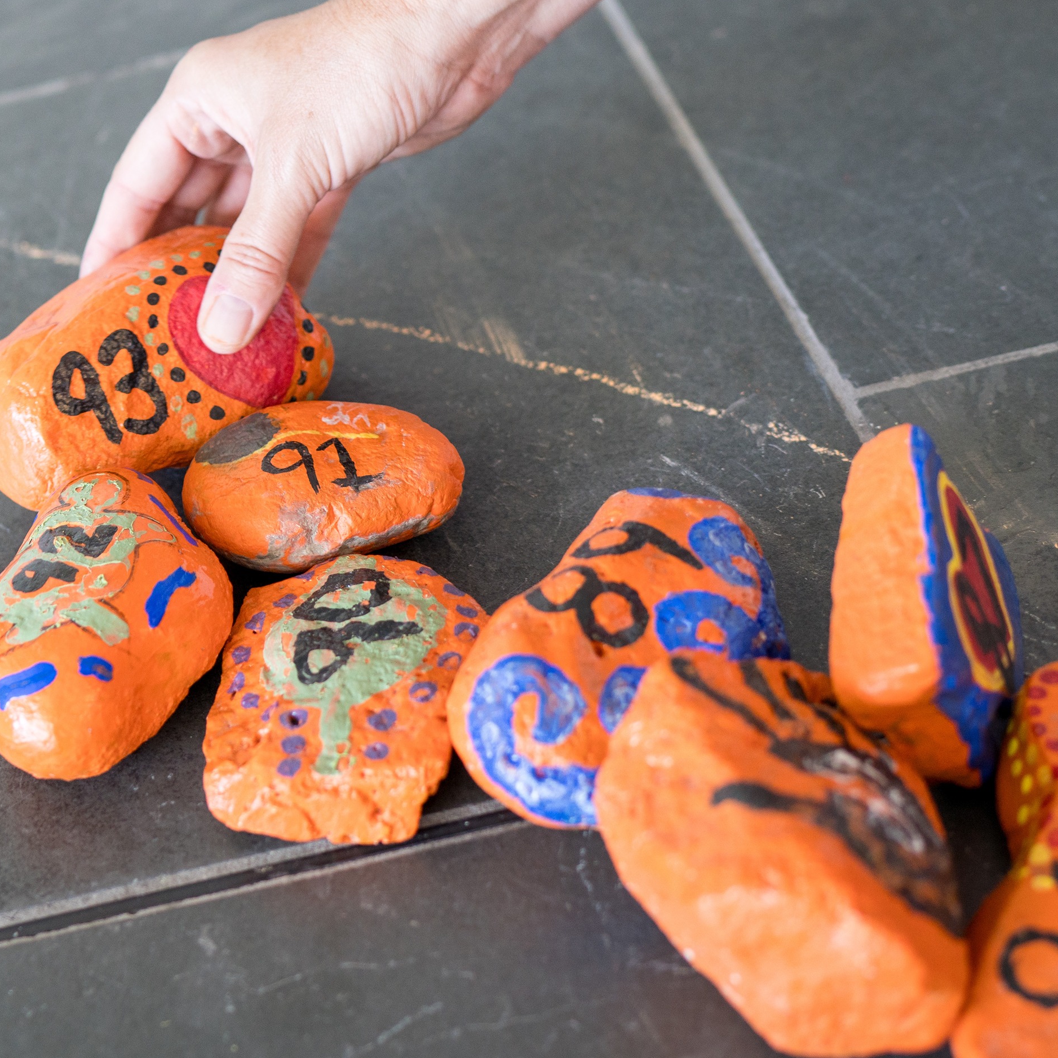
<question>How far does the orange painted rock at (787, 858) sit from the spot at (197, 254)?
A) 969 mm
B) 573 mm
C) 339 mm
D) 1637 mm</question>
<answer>C) 339 mm</answer>
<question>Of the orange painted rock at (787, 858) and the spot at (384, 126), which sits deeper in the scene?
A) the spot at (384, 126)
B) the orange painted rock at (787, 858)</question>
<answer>A) the spot at (384, 126)</answer>
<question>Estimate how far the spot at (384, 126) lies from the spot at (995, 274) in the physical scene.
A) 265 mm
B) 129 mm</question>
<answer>A) 265 mm</answer>
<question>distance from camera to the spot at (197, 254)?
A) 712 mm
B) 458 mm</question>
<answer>A) 712 mm</answer>
